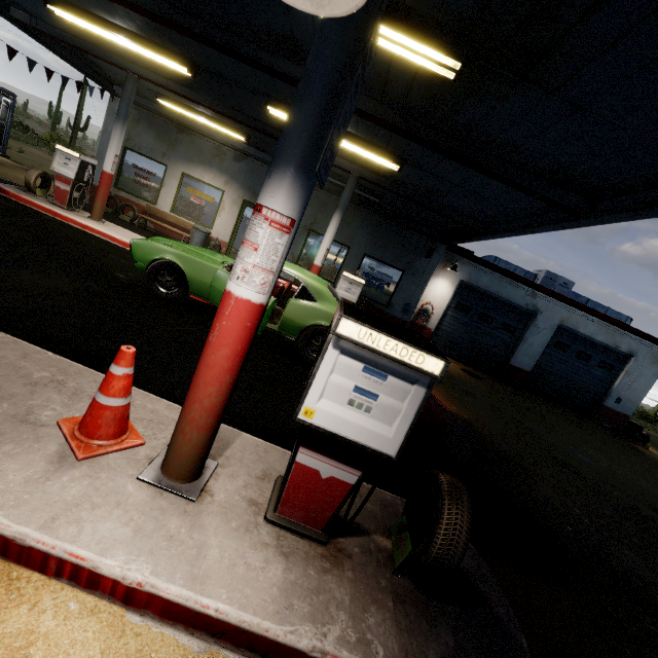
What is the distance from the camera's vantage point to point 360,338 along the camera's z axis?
1.85 m

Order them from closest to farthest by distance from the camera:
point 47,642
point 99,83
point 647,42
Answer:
point 47,642, point 647,42, point 99,83

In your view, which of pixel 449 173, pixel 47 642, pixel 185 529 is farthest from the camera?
pixel 449 173

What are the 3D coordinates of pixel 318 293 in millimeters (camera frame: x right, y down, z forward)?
(-202, -663, 6148)

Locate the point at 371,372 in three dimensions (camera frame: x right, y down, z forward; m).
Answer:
(0.25, 0.26, 1.95)

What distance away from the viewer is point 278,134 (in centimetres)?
840

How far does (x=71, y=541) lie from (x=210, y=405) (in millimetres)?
904

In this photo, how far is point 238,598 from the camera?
1.72 meters

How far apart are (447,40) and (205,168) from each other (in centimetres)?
1137

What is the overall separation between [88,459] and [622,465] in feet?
41.6

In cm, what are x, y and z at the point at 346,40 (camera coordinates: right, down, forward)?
(9, -143, 163)

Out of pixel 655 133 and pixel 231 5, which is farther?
pixel 231 5

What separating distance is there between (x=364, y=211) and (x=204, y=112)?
19.9ft

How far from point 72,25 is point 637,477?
1768cm

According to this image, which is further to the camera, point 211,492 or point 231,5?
point 231,5

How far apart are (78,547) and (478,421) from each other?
7.25m

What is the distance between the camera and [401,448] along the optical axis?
197cm

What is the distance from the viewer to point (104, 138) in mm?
12266

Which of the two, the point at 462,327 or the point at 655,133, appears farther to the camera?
the point at 462,327

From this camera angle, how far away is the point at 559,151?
13.6ft

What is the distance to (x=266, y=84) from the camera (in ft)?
19.8

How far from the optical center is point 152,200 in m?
12.7

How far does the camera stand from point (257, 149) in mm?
11875
